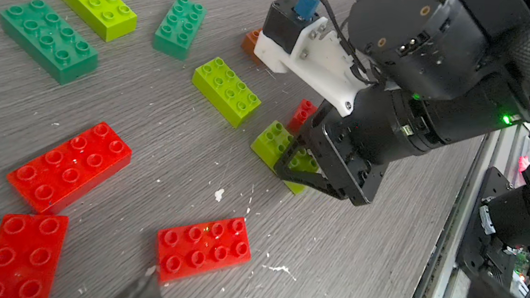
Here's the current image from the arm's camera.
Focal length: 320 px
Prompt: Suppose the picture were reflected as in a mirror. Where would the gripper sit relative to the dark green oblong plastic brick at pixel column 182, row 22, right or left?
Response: left

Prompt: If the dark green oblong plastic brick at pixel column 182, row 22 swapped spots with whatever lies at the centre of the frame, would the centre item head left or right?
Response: left

